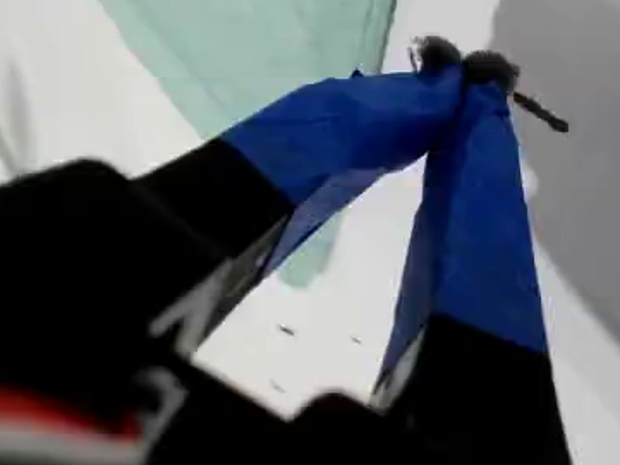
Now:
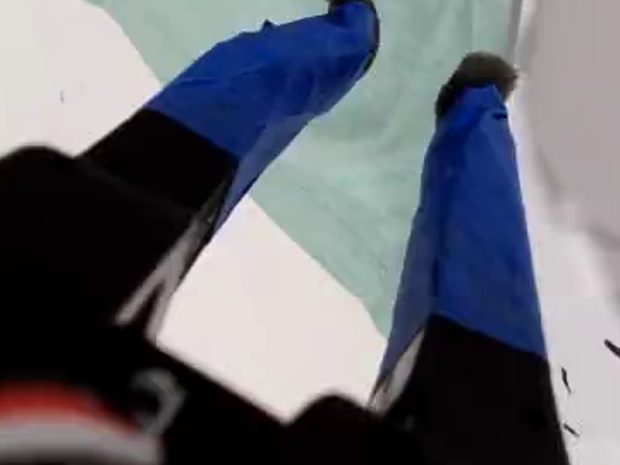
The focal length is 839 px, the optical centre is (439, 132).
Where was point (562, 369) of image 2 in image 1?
hidden
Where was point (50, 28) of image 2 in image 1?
out of view
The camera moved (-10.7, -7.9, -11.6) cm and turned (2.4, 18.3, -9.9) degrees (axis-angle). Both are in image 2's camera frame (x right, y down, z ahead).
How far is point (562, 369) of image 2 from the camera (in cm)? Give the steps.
Same point in image 1: hidden, so can't triangulate
Depth by eye ≈ 30.3 cm
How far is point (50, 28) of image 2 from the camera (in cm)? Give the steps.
Same point in image 1: out of view, so can't triangulate
Depth by eye ≈ 46.6 cm
